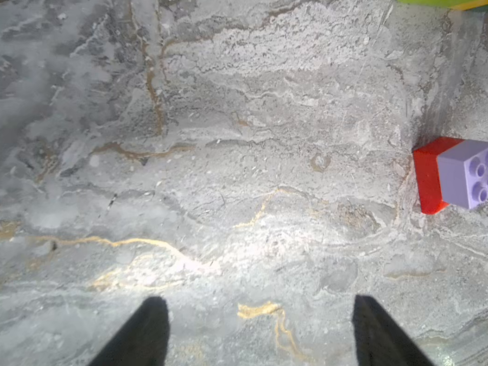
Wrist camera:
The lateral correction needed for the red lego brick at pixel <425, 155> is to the right.
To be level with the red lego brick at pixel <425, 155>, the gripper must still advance 5 inches.
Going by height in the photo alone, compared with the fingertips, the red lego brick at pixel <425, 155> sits higher.
